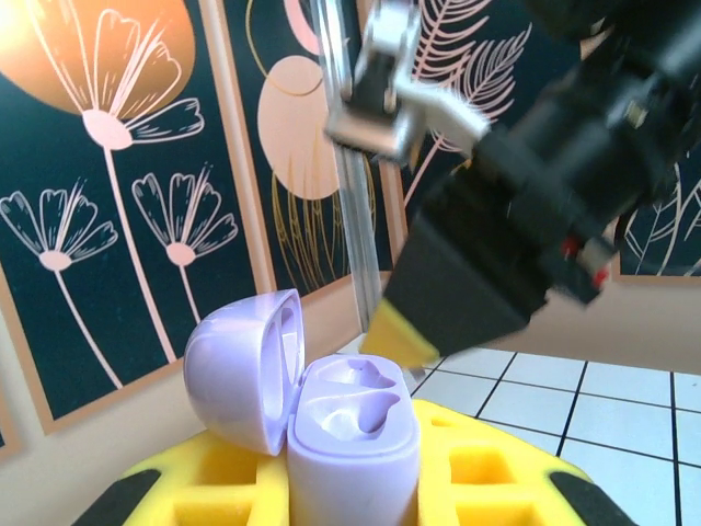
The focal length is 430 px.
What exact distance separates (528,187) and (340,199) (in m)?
0.731

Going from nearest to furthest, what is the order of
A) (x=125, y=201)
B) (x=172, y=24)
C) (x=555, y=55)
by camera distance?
(x=125, y=201) < (x=172, y=24) < (x=555, y=55)

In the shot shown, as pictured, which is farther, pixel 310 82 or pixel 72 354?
pixel 310 82

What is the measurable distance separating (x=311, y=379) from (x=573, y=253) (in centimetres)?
11.0

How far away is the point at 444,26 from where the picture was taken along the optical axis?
696 millimetres

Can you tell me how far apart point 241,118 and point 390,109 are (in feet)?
1.767

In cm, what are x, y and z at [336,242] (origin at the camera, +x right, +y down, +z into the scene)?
(-2.3, -4.5, 85.1)

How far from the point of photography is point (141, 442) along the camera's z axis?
0.535m

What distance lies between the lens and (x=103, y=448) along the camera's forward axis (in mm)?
498

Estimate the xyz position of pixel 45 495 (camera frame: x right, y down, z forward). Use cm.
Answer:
(-31.8, 24.2, 45.1)

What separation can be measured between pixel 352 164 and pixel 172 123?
0.366 metres

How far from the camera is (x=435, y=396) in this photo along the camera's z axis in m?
0.610

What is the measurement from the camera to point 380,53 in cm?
16.9

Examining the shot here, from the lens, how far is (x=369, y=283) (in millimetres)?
893

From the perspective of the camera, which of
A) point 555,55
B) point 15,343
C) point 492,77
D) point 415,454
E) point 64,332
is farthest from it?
point 492,77

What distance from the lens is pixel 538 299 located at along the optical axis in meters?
0.163

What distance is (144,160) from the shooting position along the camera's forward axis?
53.6 cm

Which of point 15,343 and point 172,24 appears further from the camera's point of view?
point 172,24

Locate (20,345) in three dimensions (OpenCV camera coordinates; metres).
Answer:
(-0.331, 0.081, 0.432)

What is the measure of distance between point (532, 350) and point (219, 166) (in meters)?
0.598

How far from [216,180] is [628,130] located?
55.6 cm

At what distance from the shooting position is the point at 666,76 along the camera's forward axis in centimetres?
15.0

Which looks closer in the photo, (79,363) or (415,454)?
(415,454)
